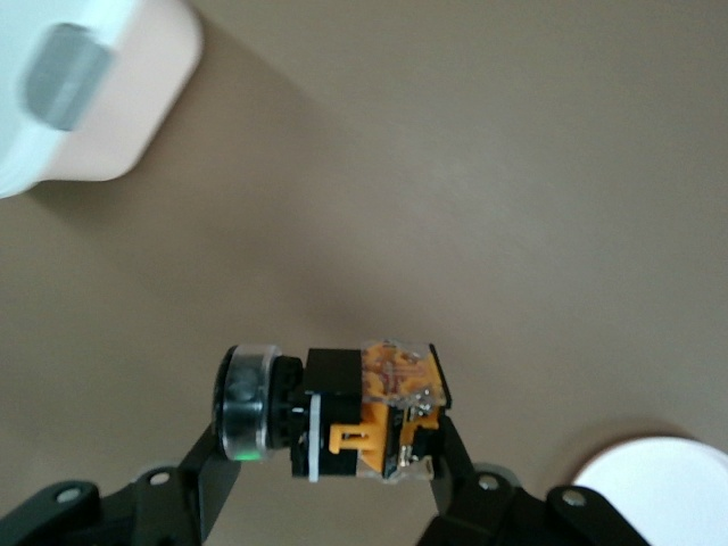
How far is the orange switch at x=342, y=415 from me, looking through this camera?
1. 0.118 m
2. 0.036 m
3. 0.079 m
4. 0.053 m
1
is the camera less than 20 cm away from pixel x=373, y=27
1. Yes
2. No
2
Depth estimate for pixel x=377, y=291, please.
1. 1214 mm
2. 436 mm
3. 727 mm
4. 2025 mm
2
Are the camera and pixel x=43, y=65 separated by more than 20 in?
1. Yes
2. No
2
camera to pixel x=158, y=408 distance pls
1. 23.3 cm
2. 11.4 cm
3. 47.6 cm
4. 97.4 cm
3
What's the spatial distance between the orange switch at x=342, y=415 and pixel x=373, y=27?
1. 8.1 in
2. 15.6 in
2
